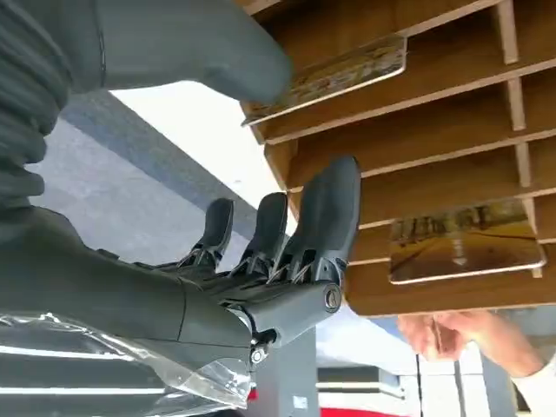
Which object has the greater depth, the spot at (354, 300) or the wooden card rack near (481, 114)? The spot at (354, 300)
Of the spot at (455, 236) and the spot at (128, 142), which one is farther from the camera? The spot at (128, 142)
Give the depth of the spot at (499, 196) relative to the camera. 15.0 cm
Give me the depth of the spot at (267, 134). 16.7 cm
What is the distance between the camera and the spot at (440, 89)? 13.4 cm
